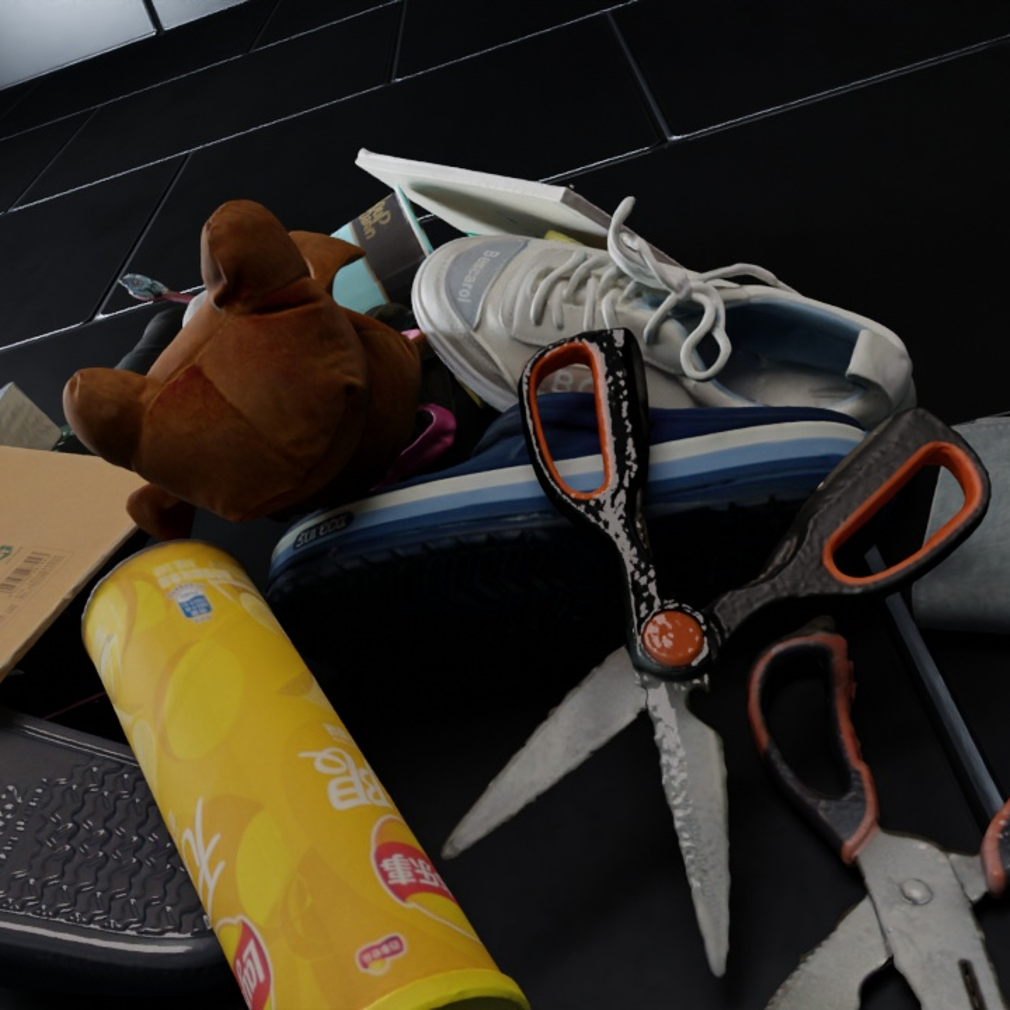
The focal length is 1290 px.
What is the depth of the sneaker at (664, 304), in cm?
56.3
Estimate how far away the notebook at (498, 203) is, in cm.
76.9
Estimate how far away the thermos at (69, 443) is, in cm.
71.9
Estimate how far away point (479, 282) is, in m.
0.659
